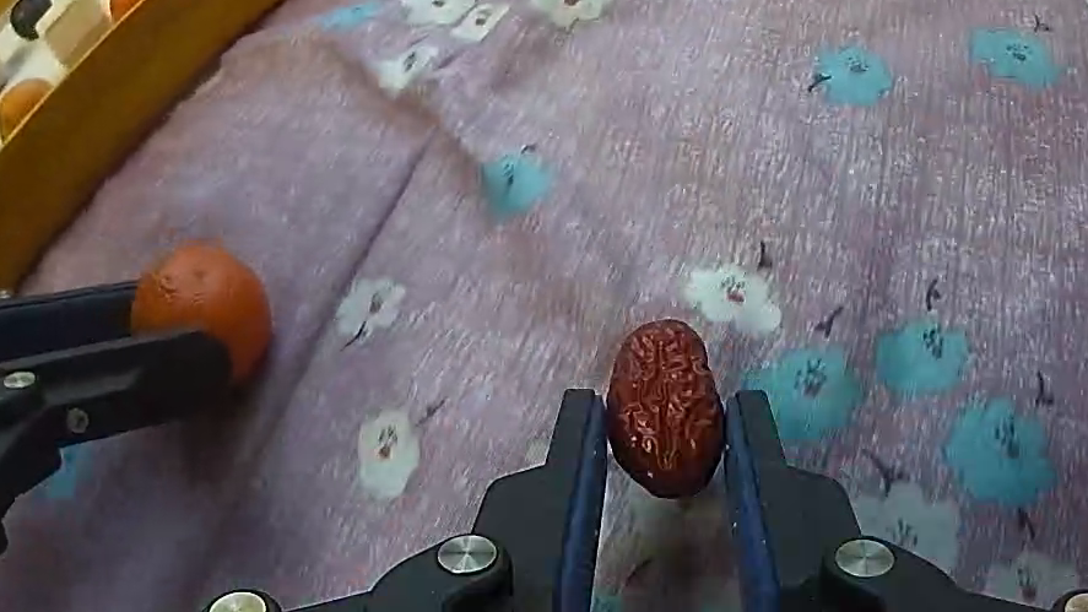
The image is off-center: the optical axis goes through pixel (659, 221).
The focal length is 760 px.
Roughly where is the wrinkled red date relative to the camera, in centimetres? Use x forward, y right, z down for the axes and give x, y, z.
11.5, 0.1, 3.0

